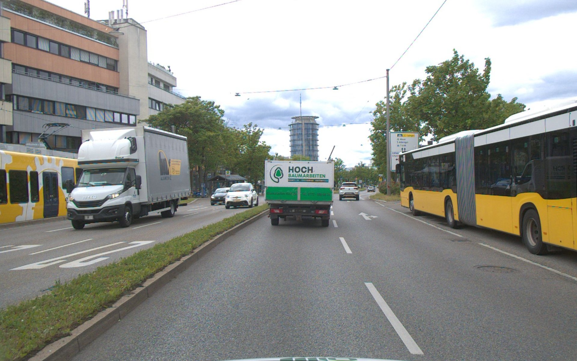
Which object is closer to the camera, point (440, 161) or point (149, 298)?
point (149, 298)

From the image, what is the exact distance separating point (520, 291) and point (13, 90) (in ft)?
188

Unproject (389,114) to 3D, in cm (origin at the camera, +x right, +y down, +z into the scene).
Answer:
(897, -560, 4496)

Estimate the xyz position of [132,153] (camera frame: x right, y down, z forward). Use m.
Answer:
(-6.14, -0.86, 18.59)

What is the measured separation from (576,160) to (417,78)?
63.8 ft

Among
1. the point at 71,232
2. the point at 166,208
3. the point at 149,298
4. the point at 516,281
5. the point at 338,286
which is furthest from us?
the point at 166,208

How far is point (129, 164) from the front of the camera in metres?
18.5

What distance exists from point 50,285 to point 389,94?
135ft

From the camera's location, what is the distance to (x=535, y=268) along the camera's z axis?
8848 millimetres

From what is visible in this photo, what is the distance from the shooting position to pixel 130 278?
6.55 meters

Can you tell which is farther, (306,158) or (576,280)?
(306,158)

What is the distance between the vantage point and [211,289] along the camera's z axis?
22.4 ft

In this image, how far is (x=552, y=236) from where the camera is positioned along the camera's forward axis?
382 inches

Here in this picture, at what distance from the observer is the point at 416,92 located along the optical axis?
2737cm

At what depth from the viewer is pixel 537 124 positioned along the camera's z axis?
1022 cm

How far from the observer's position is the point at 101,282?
6.28m

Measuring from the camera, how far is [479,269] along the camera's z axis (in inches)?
338

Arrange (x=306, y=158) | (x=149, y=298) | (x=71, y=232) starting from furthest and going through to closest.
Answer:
(x=71, y=232) > (x=306, y=158) > (x=149, y=298)

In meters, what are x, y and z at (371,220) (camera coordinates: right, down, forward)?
(3.13, 1.62, 19.27)

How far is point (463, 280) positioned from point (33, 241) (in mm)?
12044

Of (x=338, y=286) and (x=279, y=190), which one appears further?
(x=279, y=190)

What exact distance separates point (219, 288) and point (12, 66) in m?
49.3

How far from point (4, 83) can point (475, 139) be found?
4647 cm
